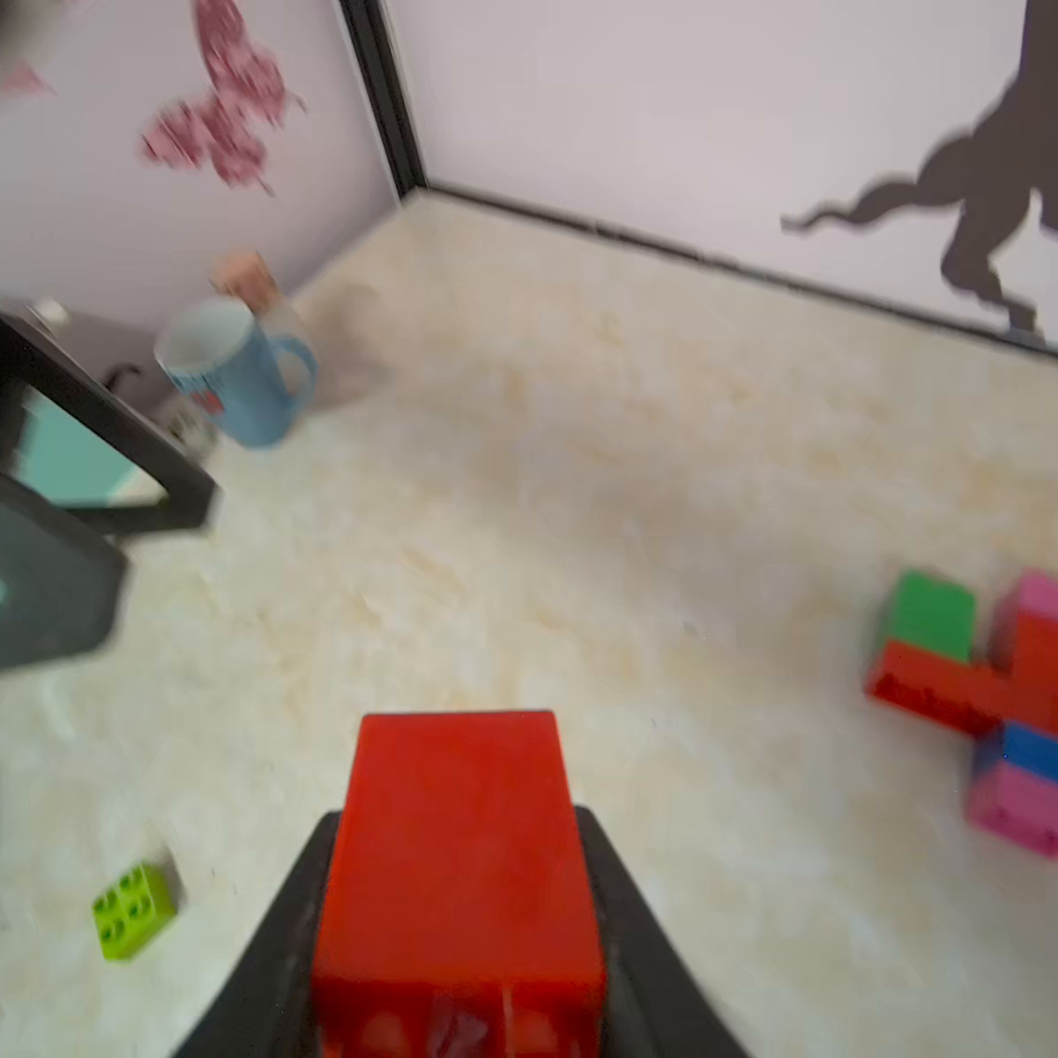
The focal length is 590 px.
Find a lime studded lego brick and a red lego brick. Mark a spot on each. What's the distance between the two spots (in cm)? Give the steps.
Lime studded lego brick: pixel (131, 909), depth ≈ 32.1 cm
Red lego brick: pixel (460, 960), depth ≈ 6.4 cm
Gap across the image ≈ 23.7 cm
Depth gap = 32.1 − 6.4 = 25.7 cm
Total distance = √(gap across the image² + depth gap²) = √(23.7² + 25.7²) = 35.0 cm
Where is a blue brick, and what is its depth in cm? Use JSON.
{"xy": [1019, 743], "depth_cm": 25.8}
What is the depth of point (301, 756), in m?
0.367
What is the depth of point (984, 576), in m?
0.329
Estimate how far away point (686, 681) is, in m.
0.337
